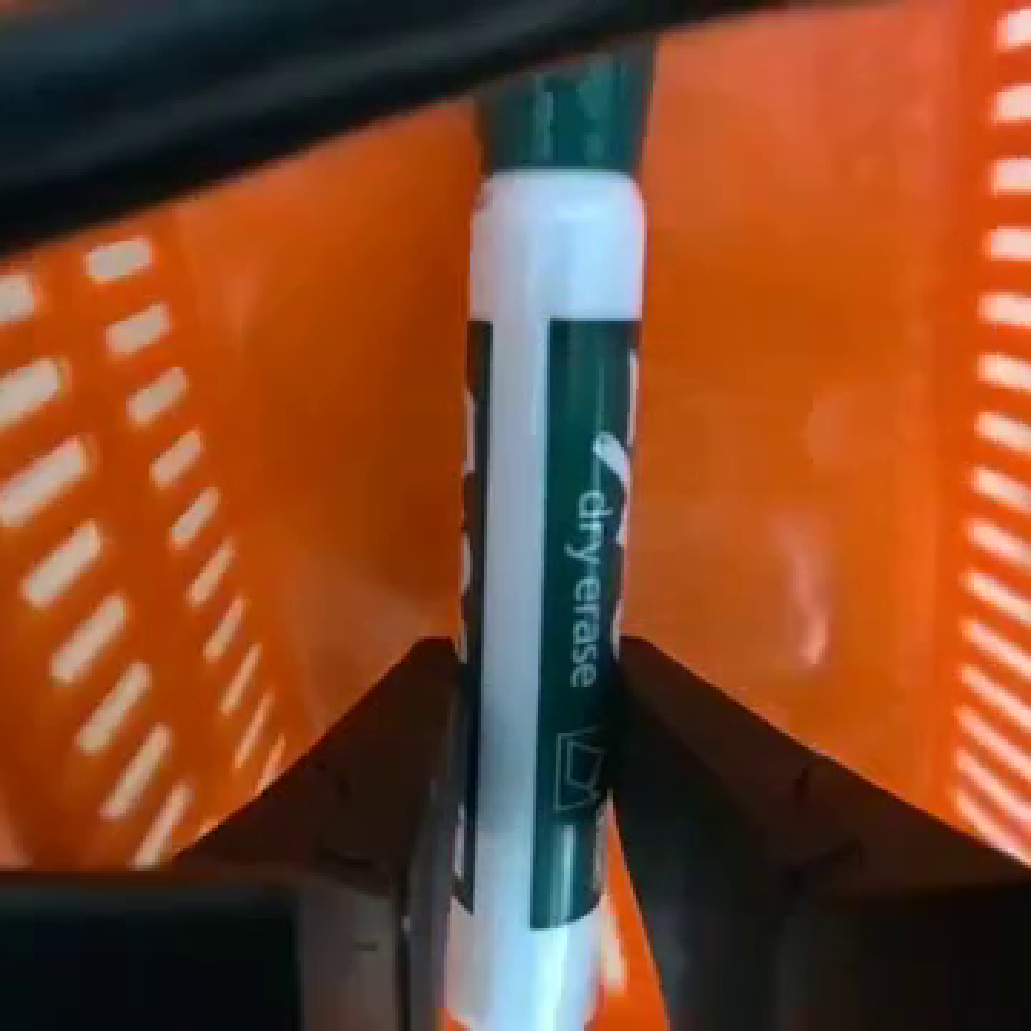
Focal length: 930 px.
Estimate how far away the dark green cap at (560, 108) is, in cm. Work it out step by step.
Real size ≈ 1.5 cm
Endpoints: (479, 108), (645, 108)
Apparent size = 645 - 479 = 166 px
Depth = focal length · real size / apparent size = 930 · 1.5 / 166 = 8.4 cm
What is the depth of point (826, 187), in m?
0.11
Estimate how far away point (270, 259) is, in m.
0.11
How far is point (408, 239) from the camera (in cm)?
11.1
